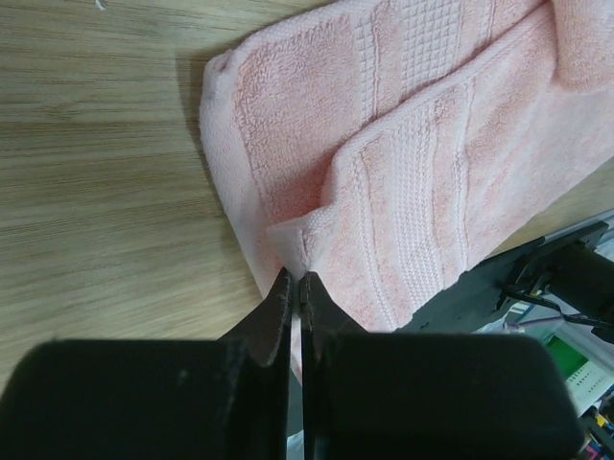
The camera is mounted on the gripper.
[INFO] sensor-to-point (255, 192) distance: 13.9cm
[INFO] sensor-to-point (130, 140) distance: 10.8cm
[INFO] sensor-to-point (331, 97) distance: 13.8cm
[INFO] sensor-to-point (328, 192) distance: 15.4cm
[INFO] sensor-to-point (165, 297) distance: 14.8cm
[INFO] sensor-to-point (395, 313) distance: 23.5cm
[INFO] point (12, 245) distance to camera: 10.6cm
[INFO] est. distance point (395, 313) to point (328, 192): 11.5cm
